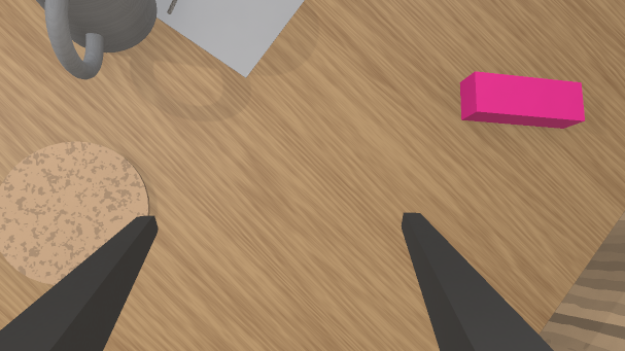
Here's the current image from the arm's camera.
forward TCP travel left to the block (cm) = 16.4
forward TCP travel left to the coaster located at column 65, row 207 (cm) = 8.5
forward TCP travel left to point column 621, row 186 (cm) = 15.2
